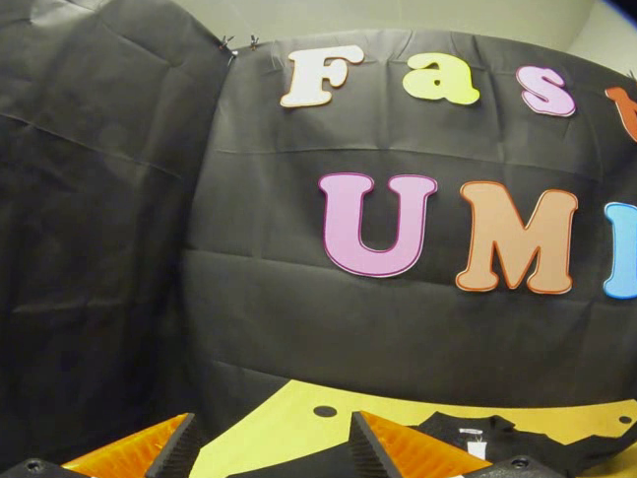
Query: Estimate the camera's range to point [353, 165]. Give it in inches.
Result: 33.8
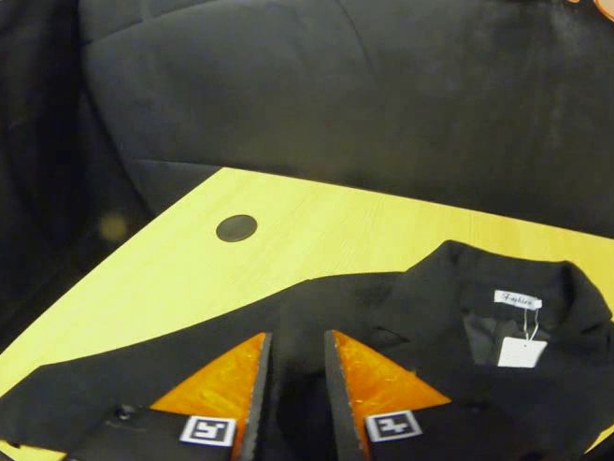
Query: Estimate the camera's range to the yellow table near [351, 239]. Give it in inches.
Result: 13.3
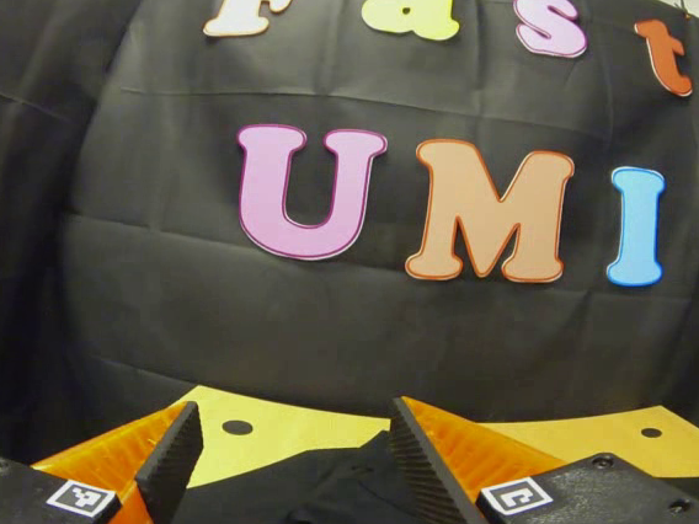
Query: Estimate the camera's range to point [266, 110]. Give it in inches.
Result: 30.2
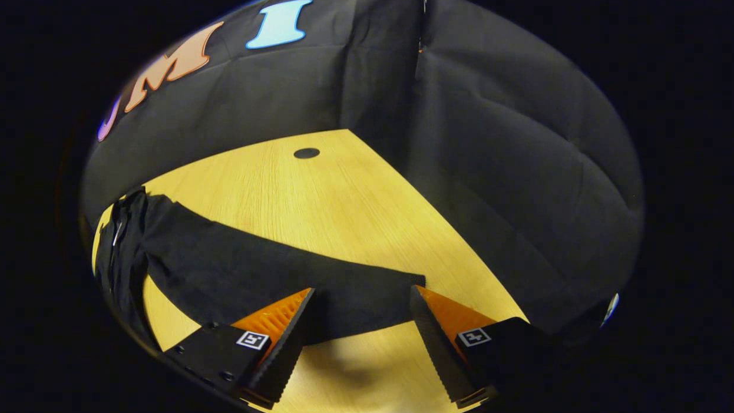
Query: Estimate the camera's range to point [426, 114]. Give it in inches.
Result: 23.9
